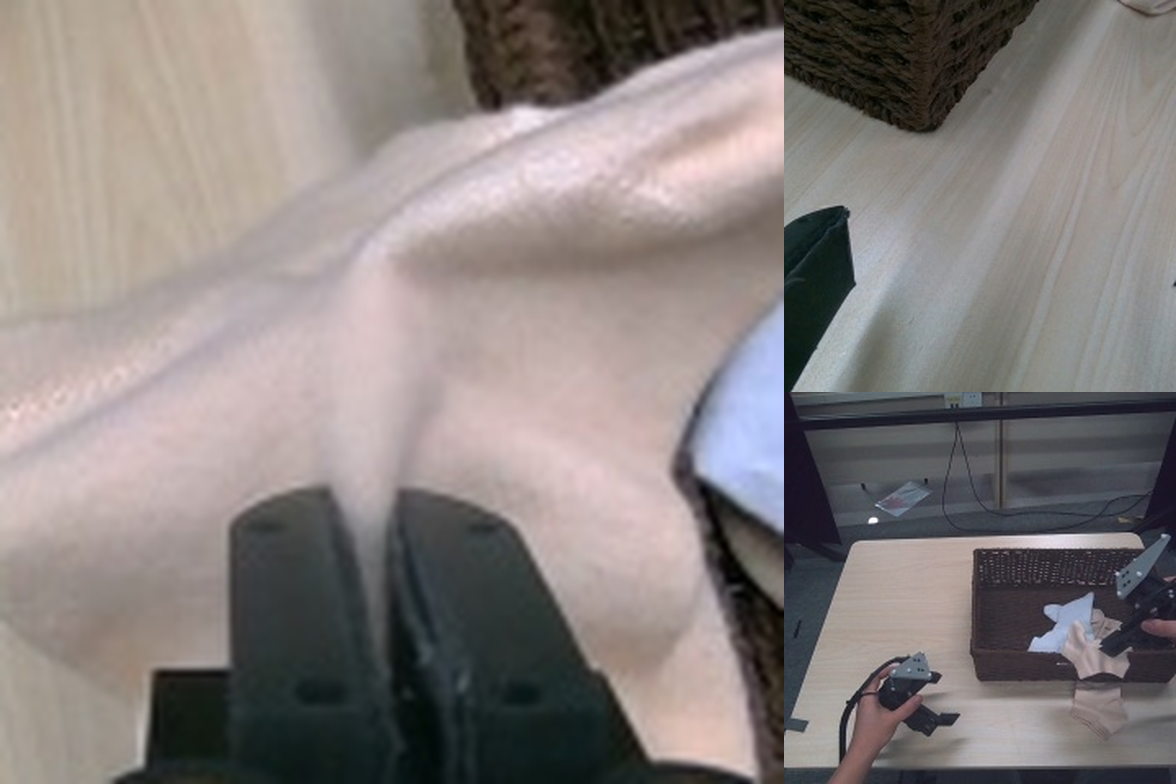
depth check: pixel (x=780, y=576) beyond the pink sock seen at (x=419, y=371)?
Yes.

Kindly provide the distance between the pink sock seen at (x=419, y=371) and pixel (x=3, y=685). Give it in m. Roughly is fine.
0.20 m.

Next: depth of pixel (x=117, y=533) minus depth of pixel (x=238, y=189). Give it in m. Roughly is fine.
-0.20 m.

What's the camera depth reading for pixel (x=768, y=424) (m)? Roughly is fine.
0.27 m.

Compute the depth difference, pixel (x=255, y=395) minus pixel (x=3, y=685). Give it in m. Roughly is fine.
-0.17 m.

